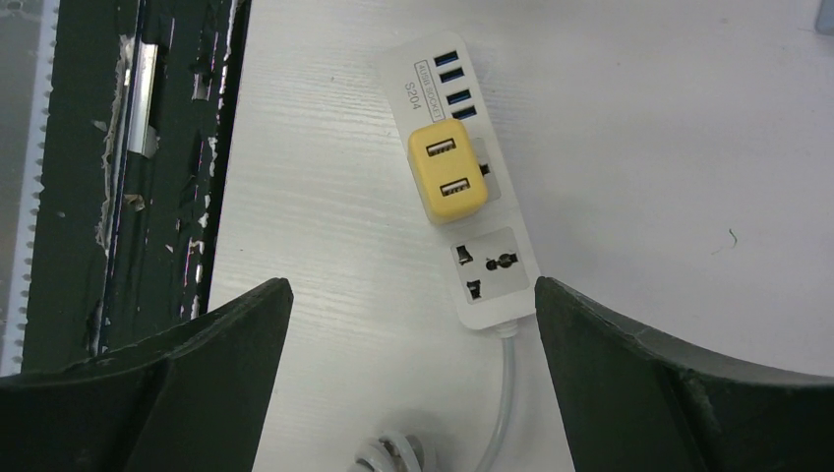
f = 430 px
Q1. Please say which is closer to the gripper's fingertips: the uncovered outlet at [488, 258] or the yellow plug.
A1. yellow plug

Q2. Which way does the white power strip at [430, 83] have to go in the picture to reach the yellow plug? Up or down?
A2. down

